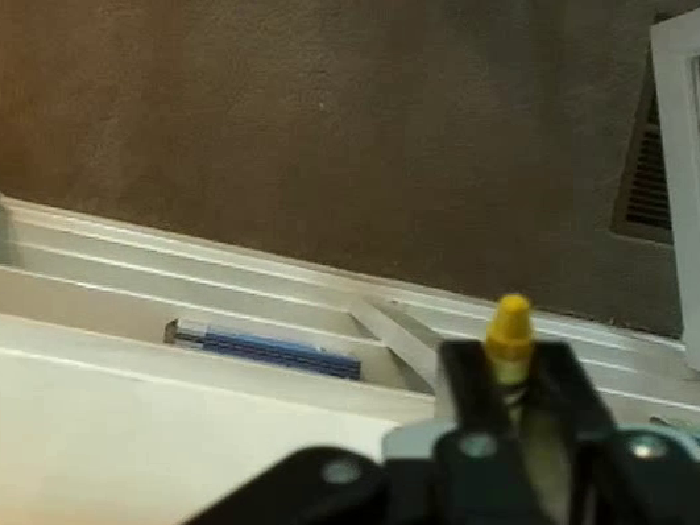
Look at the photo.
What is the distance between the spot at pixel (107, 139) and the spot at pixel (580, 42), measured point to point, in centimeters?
70.3
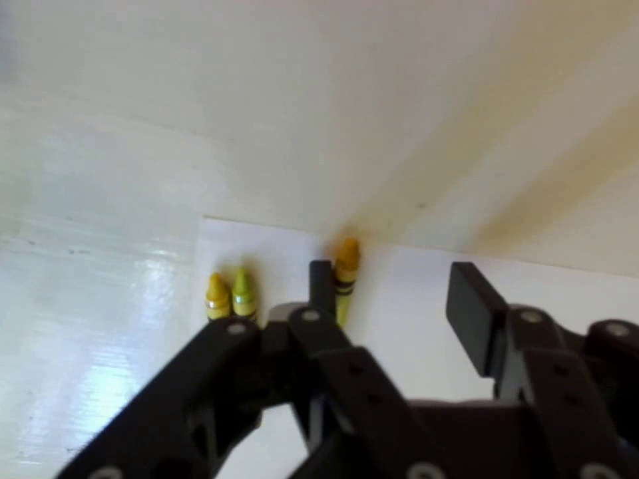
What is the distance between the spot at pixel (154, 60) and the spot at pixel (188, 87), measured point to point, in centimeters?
1.0
